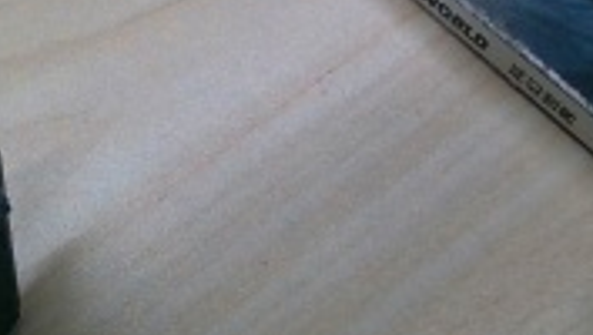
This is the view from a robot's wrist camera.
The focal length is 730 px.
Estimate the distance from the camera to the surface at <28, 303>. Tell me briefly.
It's roughly 9.6 cm from the lens.

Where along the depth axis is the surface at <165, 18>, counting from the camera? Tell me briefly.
Roughly 11.6 cm.

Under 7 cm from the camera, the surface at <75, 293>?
No.

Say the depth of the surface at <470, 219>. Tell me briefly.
Its depth is about 10.0 cm.

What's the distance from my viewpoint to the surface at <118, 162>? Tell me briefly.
10.5 cm from the camera.

